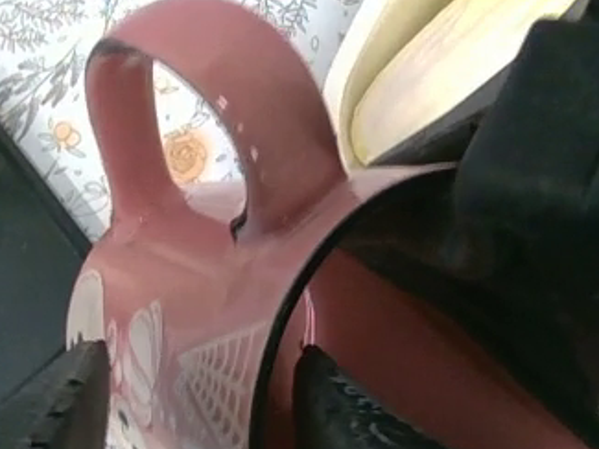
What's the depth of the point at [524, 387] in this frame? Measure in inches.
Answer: 6.5 inches
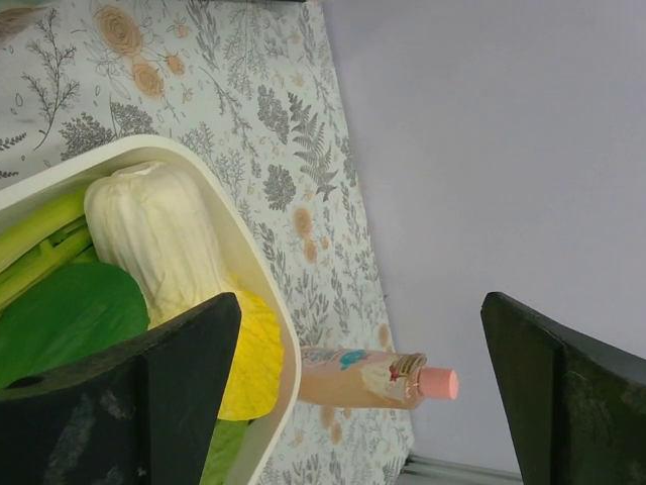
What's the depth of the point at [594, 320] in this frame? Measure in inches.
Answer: 23.7 inches
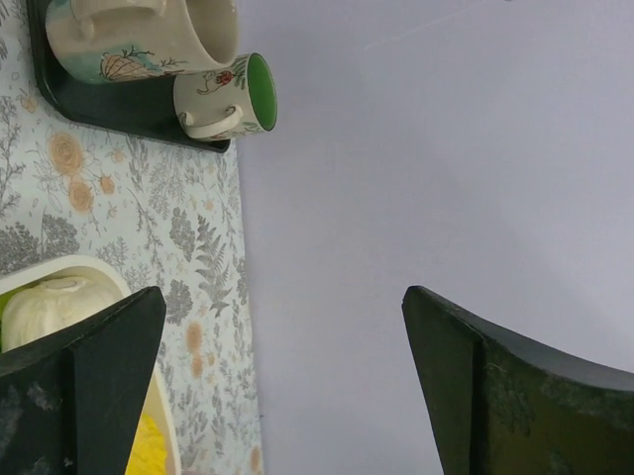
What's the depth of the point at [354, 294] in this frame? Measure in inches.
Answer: 27.4 inches
